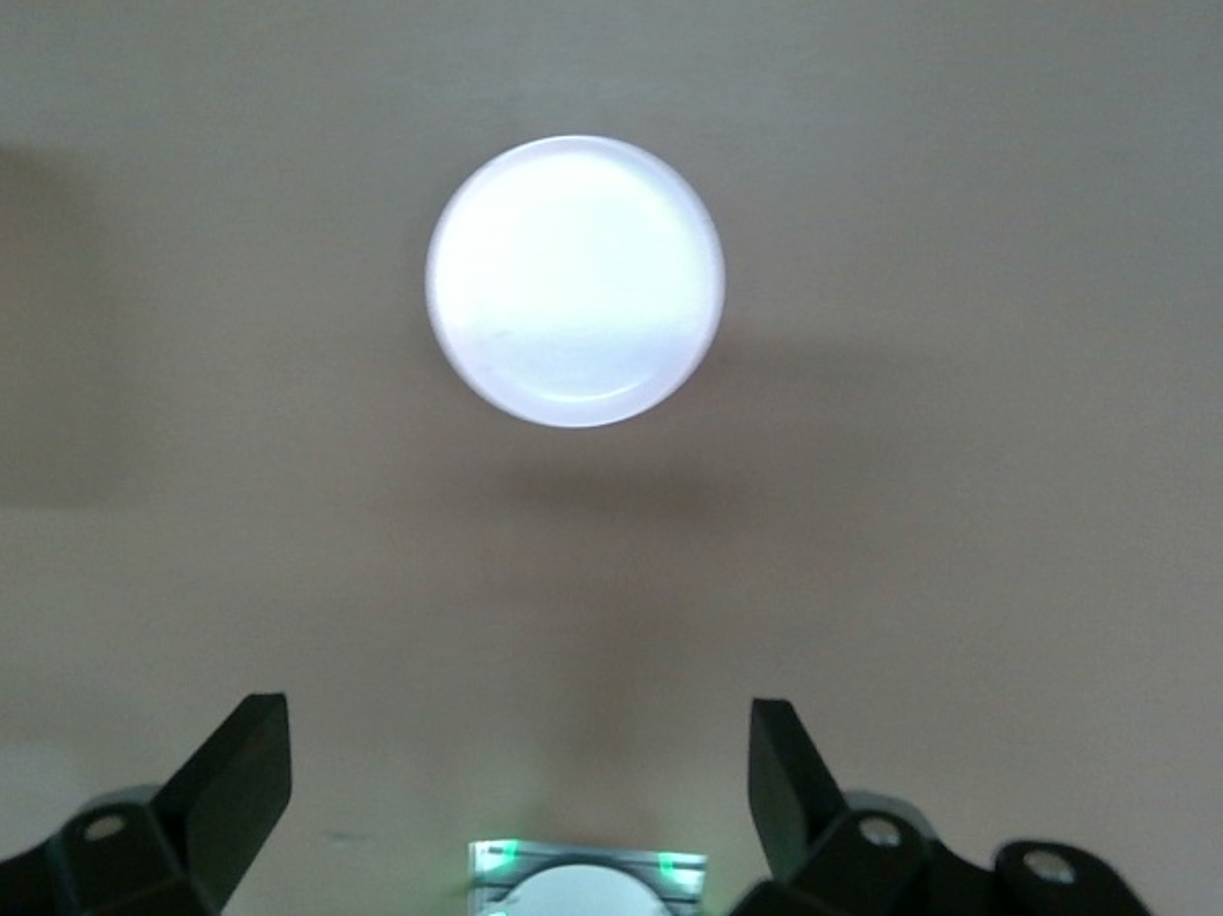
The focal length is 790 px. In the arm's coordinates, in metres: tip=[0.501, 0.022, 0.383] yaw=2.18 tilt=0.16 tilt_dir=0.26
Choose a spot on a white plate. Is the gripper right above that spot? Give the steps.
White plate: pixel (573, 281)
Going straight down, the gripper lands at: (587, 368)
Offset right in the picture ≈ -0.008 m
Offset up in the picture ≈ 0.058 m
Picture right, in the arm's axes = (cos(yaw), sin(yaw)) = (cos(2.18), sin(2.18)) = (-0.572, 0.820)
Picture up, in the arm's axes = (-sin(yaw), cos(yaw)) = (-0.820, -0.572)
Move = offset right × picture right + offset up × picture up = -0.008 × (-0.572, 0.820) + 0.058 × (-0.820, -0.572) = (-0.043, -0.040) m
New position = tip + move = (0.501, 0.022) + (-0.043, -0.040) = (0.458, -0.018) m
Length of the move = √((-0.043)² + (-0.040)²) = 0.059 m
Lined up (within 0.02 m)? 0.059 ≥ 0.02, so no
